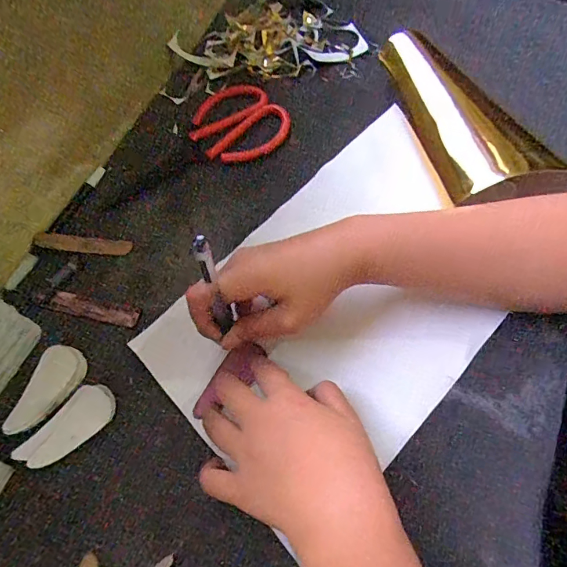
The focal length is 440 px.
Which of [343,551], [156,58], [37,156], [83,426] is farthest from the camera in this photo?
[156,58]

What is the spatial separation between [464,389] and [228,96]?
14.46 inches

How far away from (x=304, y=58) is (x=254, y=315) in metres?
0.332

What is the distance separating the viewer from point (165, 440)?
12.84 inches

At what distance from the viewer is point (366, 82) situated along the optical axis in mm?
481

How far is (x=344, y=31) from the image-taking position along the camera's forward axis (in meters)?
0.512

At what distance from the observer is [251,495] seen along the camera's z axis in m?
0.249

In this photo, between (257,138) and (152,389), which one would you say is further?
(257,138)

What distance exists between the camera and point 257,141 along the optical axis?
1.465 ft

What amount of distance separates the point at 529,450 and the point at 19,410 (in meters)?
0.372

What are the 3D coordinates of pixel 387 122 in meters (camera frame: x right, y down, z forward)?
(0.103, -0.160, 0.436)

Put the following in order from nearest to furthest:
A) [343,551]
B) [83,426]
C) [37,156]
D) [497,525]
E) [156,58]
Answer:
[343,551]
[497,525]
[83,426]
[37,156]
[156,58]

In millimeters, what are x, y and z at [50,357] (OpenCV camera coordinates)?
(-186, 60, 350)

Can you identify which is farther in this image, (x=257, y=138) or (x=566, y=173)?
(x=257, y=138)

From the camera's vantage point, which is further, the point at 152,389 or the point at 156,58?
the point at 156,58

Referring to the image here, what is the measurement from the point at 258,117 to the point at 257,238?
13.7 centimetres

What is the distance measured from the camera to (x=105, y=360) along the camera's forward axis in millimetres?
355

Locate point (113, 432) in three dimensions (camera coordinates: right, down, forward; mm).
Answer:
(-128, 112, 330)

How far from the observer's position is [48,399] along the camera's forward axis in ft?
1.122

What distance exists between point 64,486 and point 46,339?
121 mm

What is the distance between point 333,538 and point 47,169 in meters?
0.402

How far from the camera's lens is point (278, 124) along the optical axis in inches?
17.66

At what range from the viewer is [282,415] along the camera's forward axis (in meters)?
0.260
